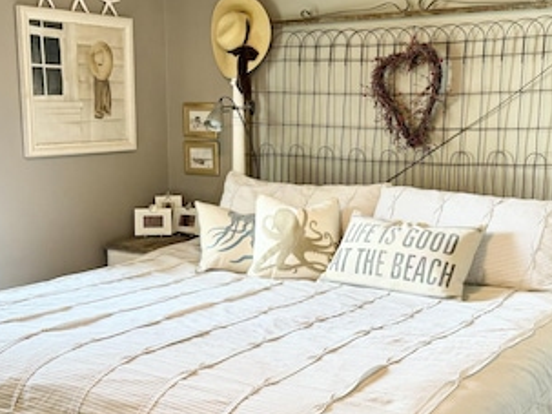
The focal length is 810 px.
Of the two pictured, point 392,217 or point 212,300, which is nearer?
point 212,300

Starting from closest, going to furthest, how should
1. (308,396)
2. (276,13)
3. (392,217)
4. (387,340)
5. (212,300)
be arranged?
(308,396) < (387,340) < (212,300) < (392,217) < (276,13)

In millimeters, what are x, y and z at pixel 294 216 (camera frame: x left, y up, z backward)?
(-74, -39, -3282)

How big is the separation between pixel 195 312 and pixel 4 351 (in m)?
0.67

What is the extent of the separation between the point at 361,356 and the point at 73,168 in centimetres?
222

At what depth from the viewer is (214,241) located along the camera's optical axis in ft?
11.2

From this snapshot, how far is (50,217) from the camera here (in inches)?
151

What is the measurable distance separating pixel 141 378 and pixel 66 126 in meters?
2.14

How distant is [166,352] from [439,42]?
6.99ft

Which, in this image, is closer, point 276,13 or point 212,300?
point 212,300

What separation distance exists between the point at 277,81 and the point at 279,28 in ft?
0.85

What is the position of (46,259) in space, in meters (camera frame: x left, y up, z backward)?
(1.10, -0.25, -3.83)

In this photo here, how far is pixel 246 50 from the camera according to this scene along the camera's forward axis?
13.4ft

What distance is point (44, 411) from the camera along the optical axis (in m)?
2.00

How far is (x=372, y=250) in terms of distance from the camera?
10.1 ft

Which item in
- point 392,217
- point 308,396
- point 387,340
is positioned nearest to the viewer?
point 308,396

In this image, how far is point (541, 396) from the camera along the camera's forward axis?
7.10ft

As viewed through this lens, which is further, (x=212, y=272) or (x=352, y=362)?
(x=212, y=272)

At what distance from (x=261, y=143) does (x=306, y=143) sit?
27 cm

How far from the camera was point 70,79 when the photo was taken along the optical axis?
3.88m

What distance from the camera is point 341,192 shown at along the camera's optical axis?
3600 millimetres

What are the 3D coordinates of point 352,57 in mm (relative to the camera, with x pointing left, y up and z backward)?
(-366, 713, -3905)

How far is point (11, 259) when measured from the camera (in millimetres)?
3658
